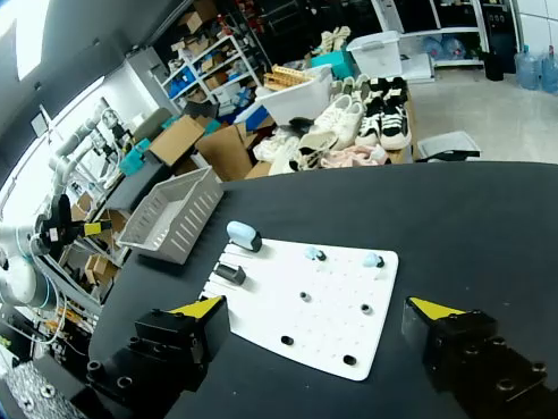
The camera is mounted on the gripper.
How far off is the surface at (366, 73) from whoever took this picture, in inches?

Around 45.0 inches

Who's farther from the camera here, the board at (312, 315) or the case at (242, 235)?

The case

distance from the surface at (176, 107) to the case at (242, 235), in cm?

Around 528.0 centimetres

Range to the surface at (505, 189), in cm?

Around 22.4 centimetres

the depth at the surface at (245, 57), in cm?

Around 300.7 centimetres

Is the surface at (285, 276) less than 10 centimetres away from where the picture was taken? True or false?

False

